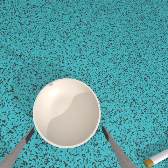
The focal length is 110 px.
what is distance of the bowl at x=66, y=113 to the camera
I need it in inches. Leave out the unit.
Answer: 8.2
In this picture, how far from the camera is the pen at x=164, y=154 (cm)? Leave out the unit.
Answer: 22.3
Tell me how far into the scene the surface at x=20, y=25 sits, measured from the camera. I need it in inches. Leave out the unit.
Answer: 9.8
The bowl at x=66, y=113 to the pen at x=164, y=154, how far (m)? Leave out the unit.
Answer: 0.196
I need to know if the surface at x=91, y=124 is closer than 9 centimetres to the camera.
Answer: No
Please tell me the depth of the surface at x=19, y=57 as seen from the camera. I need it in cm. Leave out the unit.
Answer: 22.4
